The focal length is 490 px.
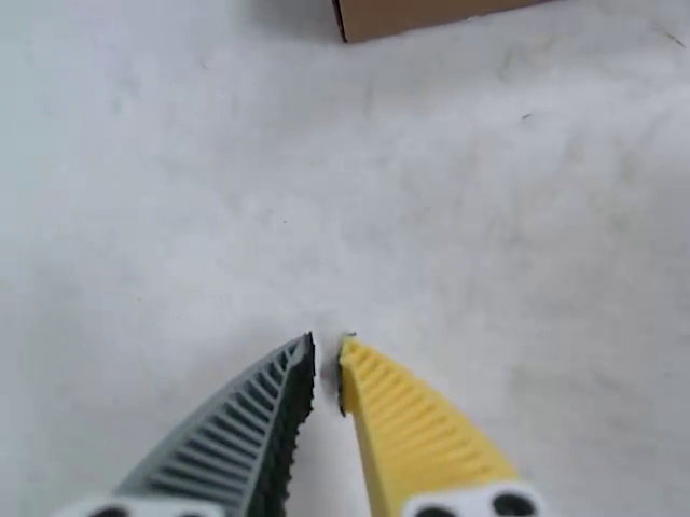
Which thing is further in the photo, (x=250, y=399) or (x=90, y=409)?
(x=90, y=409)

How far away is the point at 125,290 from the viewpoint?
0.167m

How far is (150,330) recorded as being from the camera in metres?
0.162

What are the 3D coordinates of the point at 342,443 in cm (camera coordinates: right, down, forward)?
(-0.1, 5.4, 14.4)

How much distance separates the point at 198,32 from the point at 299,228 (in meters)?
0.098

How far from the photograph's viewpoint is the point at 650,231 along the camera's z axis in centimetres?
15.3

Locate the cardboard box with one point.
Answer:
[430,14]

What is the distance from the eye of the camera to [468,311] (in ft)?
0.498

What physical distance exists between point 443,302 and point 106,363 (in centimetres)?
11.1

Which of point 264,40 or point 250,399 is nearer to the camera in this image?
point 250,399

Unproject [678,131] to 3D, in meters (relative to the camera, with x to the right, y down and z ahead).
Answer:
(0.111, -0.043, 0.162)

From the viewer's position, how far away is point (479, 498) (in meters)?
0.075

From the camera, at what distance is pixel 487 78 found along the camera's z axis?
177mm

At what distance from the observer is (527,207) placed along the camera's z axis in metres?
0.160

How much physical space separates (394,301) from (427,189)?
41mm

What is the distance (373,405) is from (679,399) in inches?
3.68

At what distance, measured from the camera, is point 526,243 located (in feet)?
0.513

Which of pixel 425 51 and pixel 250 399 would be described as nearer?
pixel 250 399
